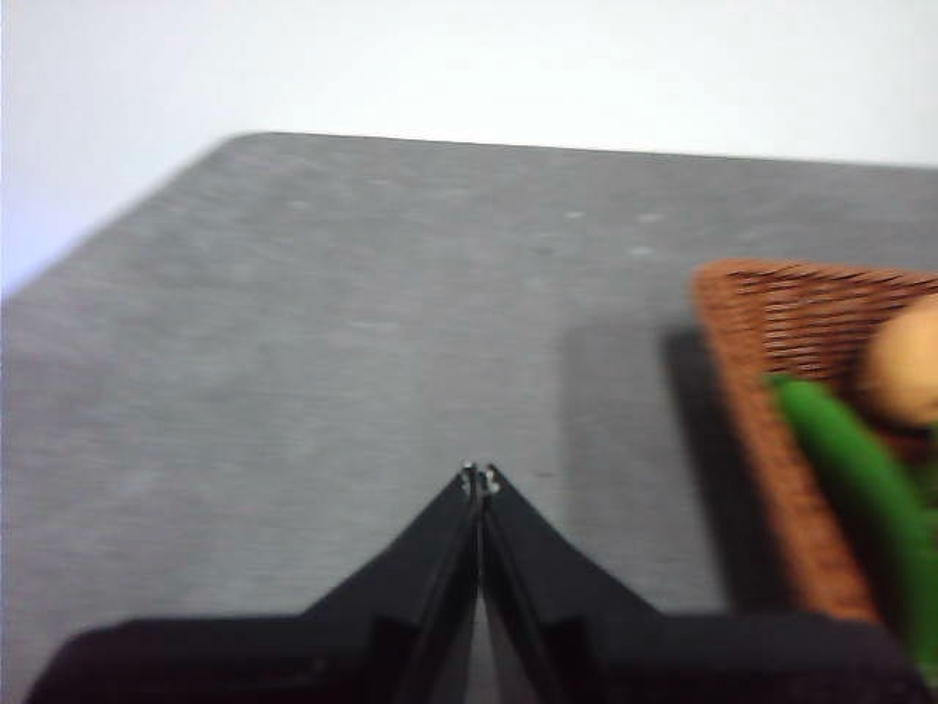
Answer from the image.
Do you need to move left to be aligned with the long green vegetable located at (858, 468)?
No
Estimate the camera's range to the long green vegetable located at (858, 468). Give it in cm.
~26.2 cm
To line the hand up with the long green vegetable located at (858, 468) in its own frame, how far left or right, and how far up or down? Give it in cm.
Right by 14.7 cm / down by 6.3 cm
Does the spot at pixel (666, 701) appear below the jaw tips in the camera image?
Yes
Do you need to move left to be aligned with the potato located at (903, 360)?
No
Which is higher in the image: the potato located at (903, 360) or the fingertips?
The potato located at (903, 360)
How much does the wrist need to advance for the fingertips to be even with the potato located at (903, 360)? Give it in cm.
~17.7 cm
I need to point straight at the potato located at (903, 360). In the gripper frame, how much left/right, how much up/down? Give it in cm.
Right by 19.0 cm / down by 3.8 cm
